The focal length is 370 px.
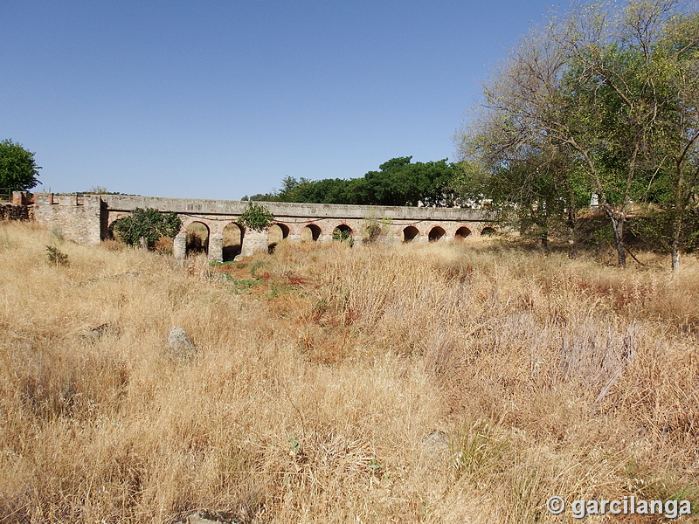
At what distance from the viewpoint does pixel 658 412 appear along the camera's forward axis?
3.07 meters

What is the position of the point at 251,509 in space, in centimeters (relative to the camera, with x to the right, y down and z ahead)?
(-57, 143, 215)

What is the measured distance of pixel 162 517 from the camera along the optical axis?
6.57 feet

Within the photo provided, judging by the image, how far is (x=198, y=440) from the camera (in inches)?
106

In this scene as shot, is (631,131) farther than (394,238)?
No

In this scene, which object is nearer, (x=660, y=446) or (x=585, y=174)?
(x=660, y=446)

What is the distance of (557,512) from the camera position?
2.17 meters

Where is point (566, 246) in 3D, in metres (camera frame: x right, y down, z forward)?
(7.76, -0.55, 13.36)

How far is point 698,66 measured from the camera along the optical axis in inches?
298

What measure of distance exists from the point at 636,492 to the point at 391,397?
167 cm

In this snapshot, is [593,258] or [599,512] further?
[593,258]

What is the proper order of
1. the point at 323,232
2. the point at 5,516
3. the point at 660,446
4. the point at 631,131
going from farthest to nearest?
the point at 323,232 > the point at 631,131 > the point at 660,446 > the point at 5,516

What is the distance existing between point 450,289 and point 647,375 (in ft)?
8.81

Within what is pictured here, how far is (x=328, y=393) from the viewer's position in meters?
3.13

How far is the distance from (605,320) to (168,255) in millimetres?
13746

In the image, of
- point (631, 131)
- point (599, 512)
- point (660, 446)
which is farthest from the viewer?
point (631, 131)

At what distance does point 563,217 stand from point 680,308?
25.1 feet

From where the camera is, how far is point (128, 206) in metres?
16.7

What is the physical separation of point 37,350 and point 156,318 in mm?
1424

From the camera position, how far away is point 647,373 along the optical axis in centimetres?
350

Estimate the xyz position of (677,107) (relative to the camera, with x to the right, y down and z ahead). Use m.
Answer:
(7.16, -3.36, 8.16)

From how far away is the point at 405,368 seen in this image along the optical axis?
12.8ft

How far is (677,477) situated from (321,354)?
3.26 metres
